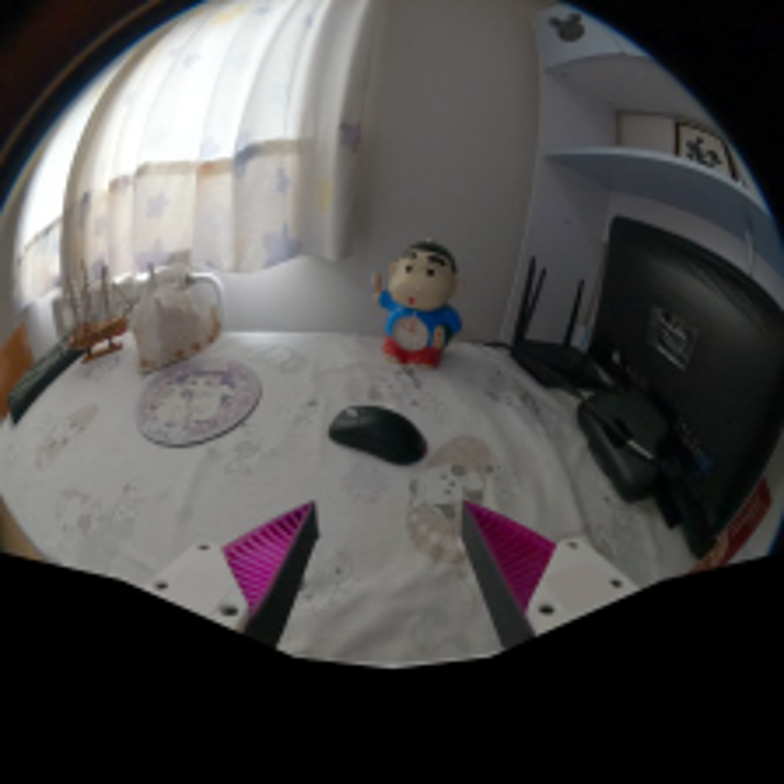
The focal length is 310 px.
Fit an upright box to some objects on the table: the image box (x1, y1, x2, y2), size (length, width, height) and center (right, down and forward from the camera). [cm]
black computer mouse: [329, 406, 427, 466]; [11.8, 4.7, 3.4]; [-1.6, 5.4, 37.9] cm

